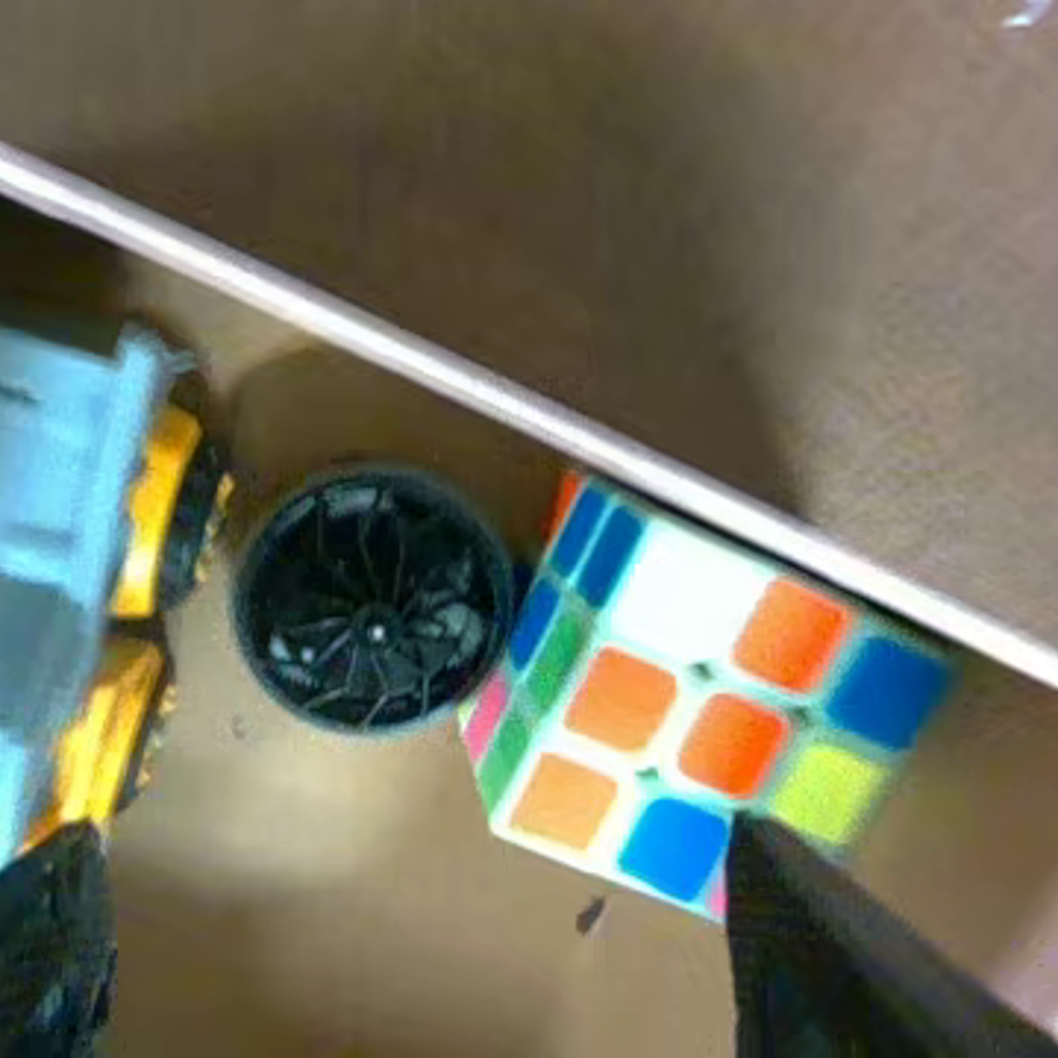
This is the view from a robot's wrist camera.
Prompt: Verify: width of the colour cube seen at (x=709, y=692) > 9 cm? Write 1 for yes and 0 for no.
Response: 0

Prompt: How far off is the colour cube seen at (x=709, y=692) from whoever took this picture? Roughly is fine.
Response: 15 cm, roughly.

